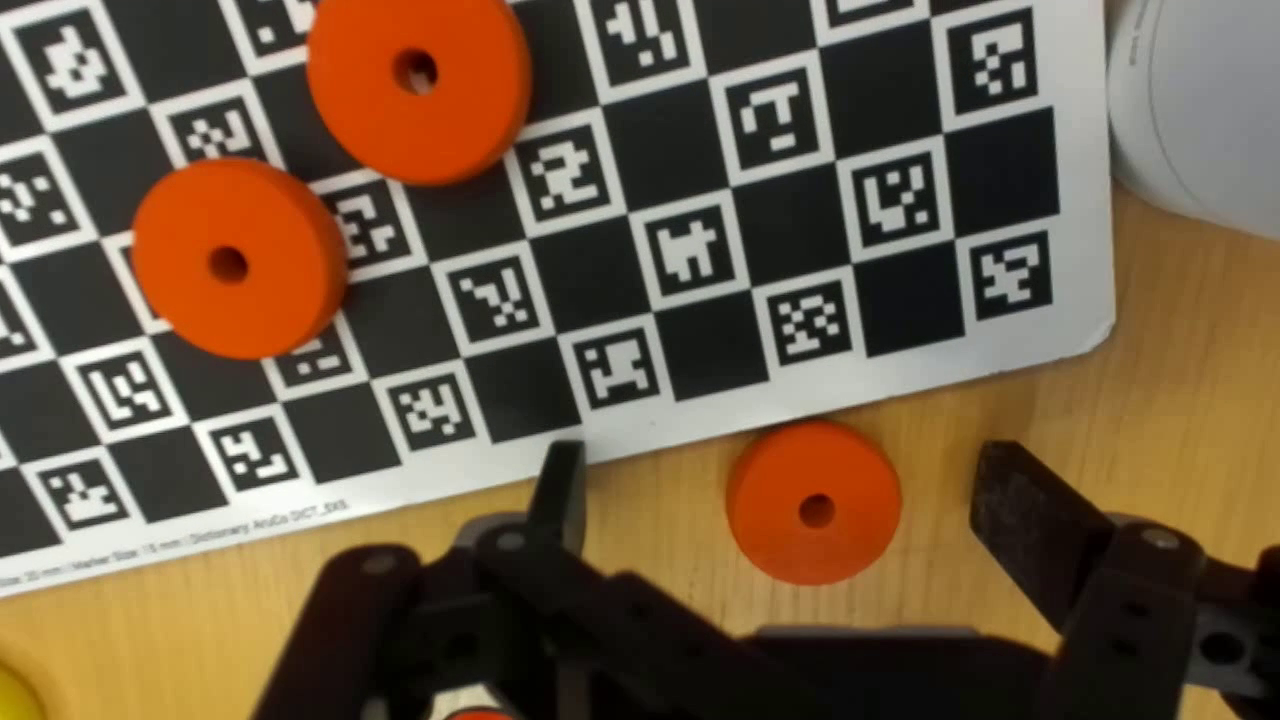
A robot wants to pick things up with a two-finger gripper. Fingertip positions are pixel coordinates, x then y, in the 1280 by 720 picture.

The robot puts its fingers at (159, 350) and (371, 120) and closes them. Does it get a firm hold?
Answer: No

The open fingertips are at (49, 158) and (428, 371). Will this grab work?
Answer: Yes

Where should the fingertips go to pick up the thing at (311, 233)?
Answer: [[173, 103], [321, 393]]

